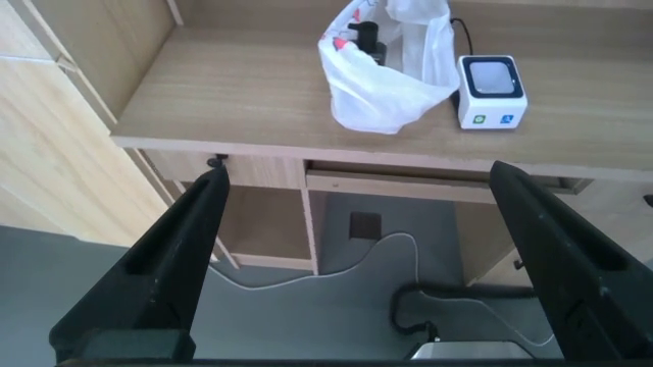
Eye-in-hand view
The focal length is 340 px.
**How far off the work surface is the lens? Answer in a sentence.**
It's 41.5 centimetres up.

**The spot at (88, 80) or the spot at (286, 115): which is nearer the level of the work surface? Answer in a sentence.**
The spot at (286, 115) is lower.

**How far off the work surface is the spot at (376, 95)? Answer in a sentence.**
Its height is 7.5 centimetres.

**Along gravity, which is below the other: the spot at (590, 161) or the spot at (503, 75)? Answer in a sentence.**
The spot at (590, 161) is lower.

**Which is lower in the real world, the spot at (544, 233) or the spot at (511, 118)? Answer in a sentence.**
It's the spot at (511, 118).

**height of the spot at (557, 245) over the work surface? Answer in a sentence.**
Its height is 33.1 centimetres.

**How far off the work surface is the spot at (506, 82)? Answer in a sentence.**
It's 6.1 centimetres up.

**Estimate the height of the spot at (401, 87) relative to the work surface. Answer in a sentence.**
It's 8.6 centimetres up.

